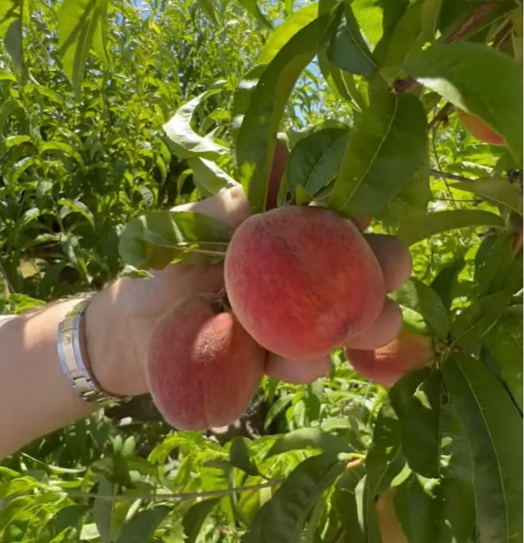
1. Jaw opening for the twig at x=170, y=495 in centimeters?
0.3
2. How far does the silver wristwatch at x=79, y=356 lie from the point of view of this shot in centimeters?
62.9
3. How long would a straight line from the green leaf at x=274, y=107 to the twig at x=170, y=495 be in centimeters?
25.3
